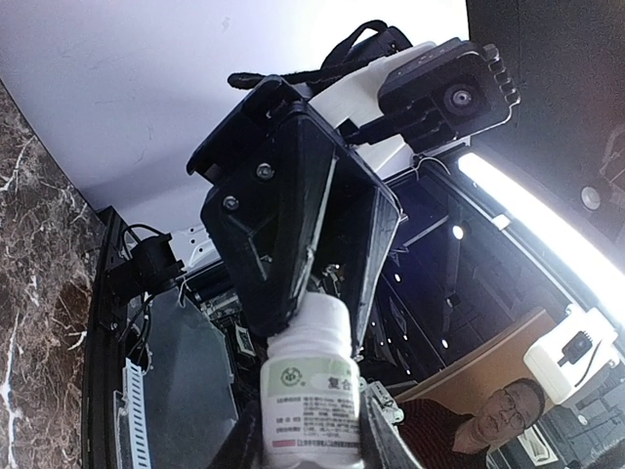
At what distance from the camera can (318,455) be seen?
6.7 centimetres

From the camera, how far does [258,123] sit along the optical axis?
14.2 cm

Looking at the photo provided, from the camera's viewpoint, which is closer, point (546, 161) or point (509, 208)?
point (509, 208)

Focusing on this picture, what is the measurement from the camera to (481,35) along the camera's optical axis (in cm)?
240.7

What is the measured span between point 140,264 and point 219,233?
413mm

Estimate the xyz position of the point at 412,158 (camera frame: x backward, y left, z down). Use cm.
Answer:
(-85.3, -29.0, -20.7)

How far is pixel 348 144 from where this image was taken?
0.160 m

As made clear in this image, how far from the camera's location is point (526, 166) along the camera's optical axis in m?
2.580

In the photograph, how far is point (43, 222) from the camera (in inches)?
15.66

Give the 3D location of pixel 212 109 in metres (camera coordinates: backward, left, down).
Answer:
(-0.617, 0.182, -0.250)

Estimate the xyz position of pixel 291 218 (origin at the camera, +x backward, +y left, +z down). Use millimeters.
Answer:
(-108, 4, -6)

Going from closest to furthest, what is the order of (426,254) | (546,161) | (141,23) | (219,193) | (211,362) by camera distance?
(219,193), (141,23), (211,362), (546,161), (426,254)

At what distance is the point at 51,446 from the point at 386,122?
1.364 feet

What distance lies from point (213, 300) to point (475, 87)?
2.930 ft

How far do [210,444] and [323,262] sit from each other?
0.598 metres

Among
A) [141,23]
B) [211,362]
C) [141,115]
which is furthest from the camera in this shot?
[211,362]

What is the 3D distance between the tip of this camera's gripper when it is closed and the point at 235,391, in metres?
0.850

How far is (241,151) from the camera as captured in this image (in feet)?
0.496

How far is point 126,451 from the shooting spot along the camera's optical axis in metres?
0.336

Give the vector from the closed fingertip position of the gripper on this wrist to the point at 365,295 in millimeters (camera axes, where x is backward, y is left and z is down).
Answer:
(-27, -20, -32)

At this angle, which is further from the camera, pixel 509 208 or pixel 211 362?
pixel 211 362

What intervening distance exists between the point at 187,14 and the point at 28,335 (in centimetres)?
55.7

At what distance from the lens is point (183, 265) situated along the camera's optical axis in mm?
493

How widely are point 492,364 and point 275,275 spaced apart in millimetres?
2659

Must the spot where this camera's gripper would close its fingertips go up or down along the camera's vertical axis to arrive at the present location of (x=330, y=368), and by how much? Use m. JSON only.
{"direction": "up", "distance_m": 0.019}

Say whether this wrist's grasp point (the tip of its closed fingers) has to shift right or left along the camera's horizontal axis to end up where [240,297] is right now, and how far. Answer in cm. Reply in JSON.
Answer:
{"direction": "left", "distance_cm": 2.4}

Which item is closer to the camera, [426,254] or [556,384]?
[556,384]
